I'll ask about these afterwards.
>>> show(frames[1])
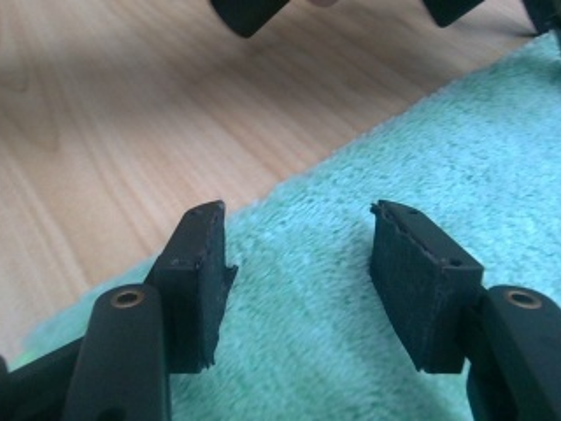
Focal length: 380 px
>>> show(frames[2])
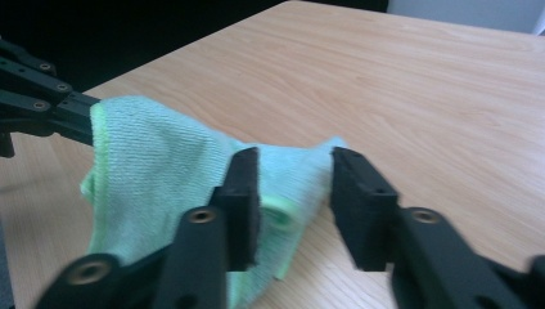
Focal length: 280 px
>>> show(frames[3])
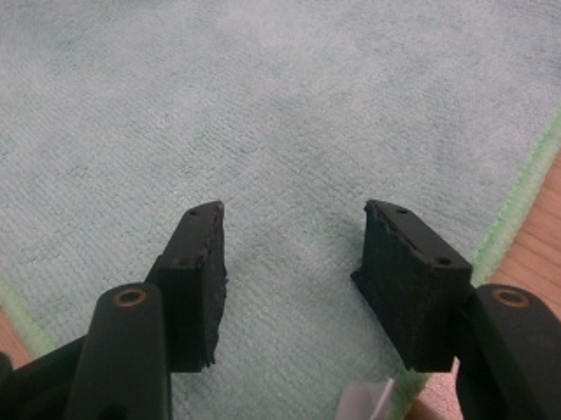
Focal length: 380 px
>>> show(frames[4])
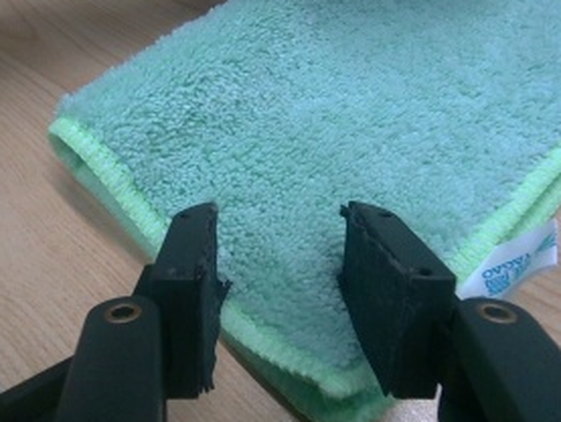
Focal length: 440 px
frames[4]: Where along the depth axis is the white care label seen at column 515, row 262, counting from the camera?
10.1 centimetres
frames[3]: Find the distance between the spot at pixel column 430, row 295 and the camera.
6.7 centimetres
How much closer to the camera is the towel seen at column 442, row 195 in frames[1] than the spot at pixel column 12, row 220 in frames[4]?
2.1 centimetres
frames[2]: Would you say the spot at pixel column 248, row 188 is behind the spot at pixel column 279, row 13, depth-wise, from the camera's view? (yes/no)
no
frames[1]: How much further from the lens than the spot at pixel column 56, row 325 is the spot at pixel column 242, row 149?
3.5 centimetres
